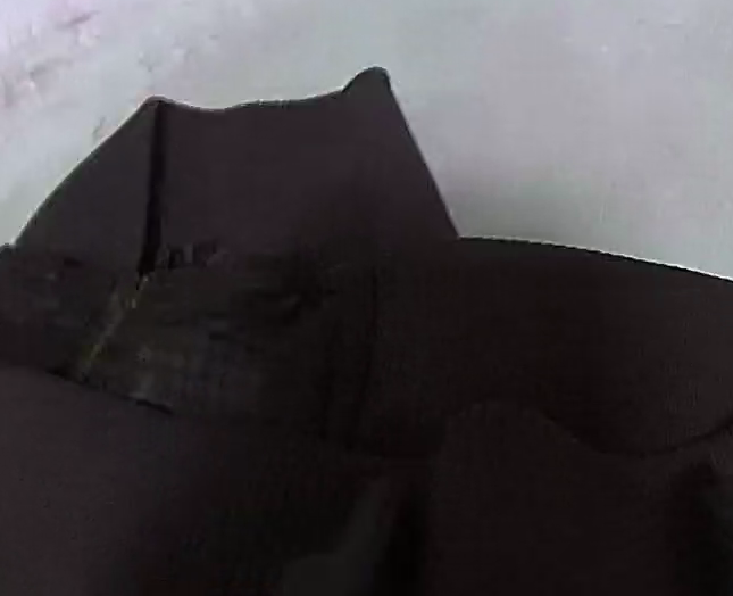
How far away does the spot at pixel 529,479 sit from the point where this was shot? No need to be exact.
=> 12 cm
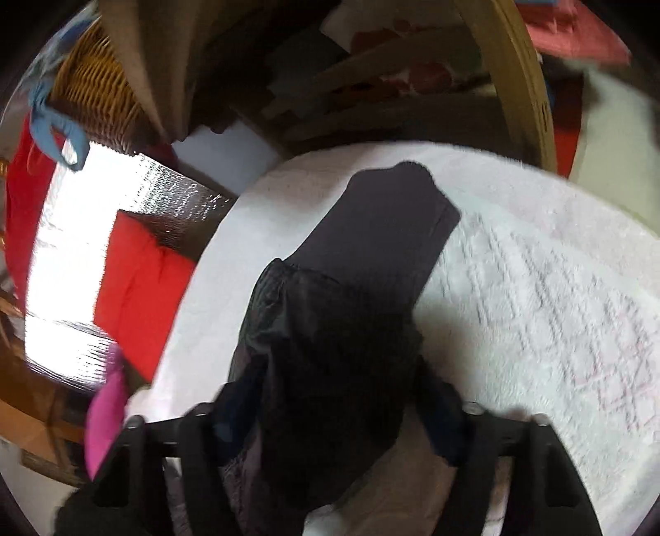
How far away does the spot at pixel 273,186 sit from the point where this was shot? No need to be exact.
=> 40 cm
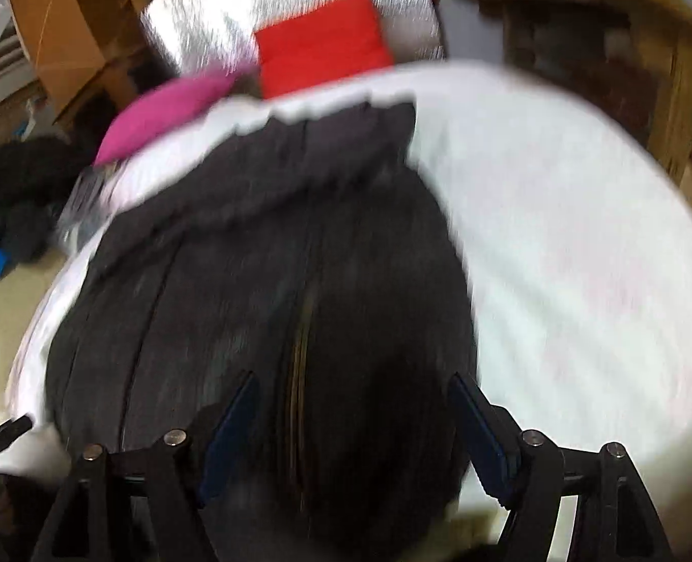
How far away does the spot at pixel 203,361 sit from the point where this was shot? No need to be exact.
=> 18 cm
